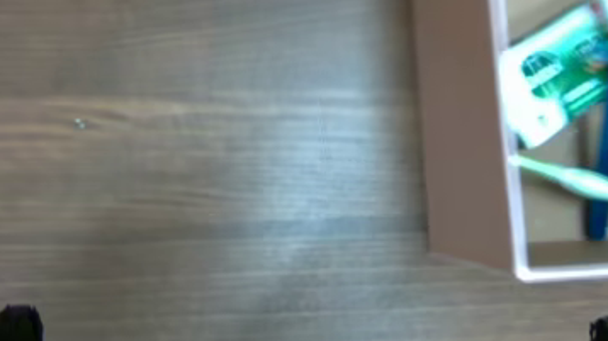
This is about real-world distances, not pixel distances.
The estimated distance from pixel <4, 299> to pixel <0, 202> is 2.0 inches.
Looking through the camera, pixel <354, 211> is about 12.3 inches away.
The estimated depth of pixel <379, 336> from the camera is 12.2 inches.
